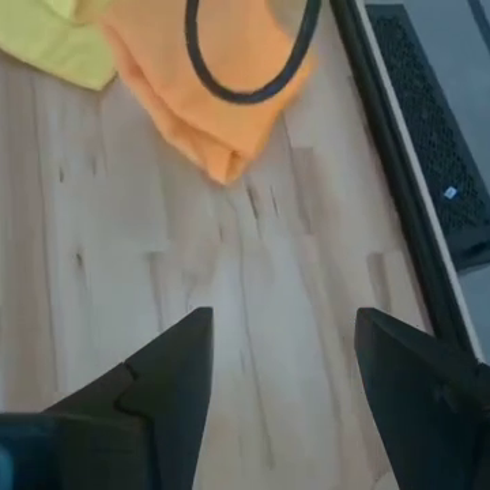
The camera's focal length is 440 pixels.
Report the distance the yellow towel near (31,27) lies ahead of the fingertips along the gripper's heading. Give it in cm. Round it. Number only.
35
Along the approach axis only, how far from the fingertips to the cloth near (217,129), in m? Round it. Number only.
0.30
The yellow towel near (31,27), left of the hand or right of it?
left
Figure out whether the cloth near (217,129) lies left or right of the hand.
left
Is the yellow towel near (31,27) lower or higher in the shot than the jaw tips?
higher
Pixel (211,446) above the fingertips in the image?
no
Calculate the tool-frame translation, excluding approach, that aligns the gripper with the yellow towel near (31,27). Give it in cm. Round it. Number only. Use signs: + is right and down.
(-21, -10)
